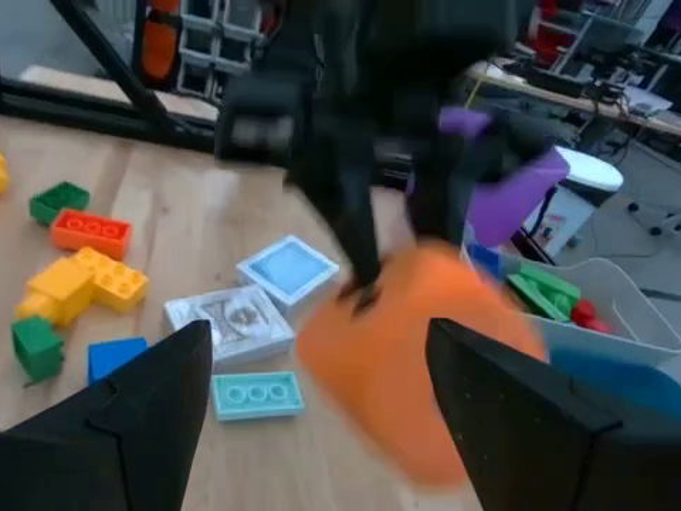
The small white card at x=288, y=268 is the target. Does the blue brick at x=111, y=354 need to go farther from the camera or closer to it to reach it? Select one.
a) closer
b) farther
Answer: b
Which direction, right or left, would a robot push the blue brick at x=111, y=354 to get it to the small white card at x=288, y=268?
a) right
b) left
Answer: a
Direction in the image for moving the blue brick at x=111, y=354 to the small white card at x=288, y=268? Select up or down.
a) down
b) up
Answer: b
